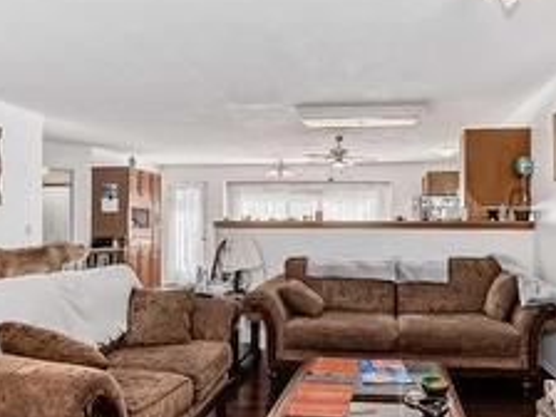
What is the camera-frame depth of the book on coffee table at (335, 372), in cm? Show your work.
Edges: (305, 369), (357, 371)
Actual size parallel to the image plane ≈ 27.6 cm
Apparent size = √((357 − 305)² + (371 − 369)²) = 52 px
Focal length ≈ 530 px
Distance from the camera = focal length × actual size / apparent size = 530 × 27.6 / 52 = 281.3 cm
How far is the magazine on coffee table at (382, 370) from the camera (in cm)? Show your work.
Edges: (358, 374), (413, 376)
Actual size parallel to the image plane ≈ 28.1 cm
Apparent size = √((413 − 358)² + (376 − 374)²) = 55 px
Distance from the camera = focal length × actual size / apparent size = 530 × 28.1 / 55 = 270.8 cm
